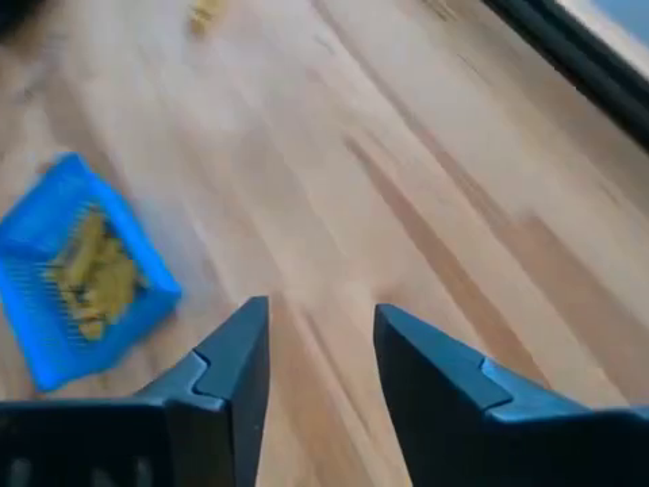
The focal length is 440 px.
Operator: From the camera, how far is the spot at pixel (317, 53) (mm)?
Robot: I'd estimate 361 millimetres.
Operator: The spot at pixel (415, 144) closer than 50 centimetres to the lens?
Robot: Yes.
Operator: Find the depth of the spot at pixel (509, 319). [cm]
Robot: Depth: 27.3 centimetres.
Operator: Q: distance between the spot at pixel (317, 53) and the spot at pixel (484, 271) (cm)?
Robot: 21.8 centimetres
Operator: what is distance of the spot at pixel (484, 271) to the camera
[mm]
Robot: Close to 283 millimetres.
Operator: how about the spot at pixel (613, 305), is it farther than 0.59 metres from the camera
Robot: No.
